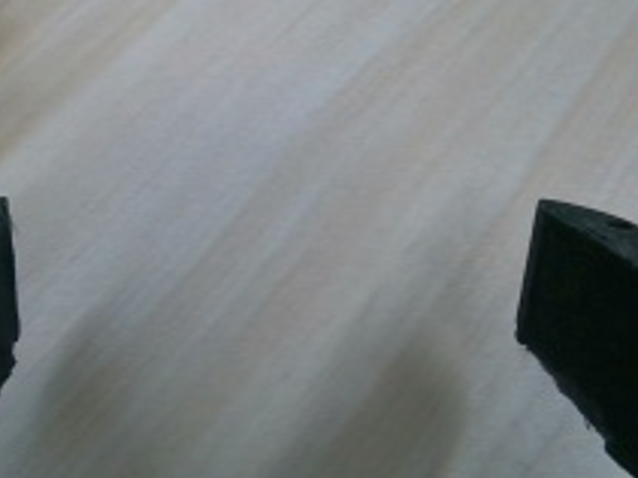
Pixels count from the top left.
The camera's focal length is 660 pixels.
- lens-to-pixel column 494, row 128 distance: 5.6 in.
- lens-to-pixel column 201, row 273 distance: 4.8 in.
- lens-to-pixel column 273, row 98 distance: 5.5 in.
- lens-to-pixel column 482, row 434 distance: 4.8 in.
- lens-to-pixel column 334, row 352 distance: 4.8 in.
- lens-to-pixel column 506, row 464 distance: 4.7 in.
- distance pixel column 334, row 352 to pixel column 506, row 464: 1.3 in.
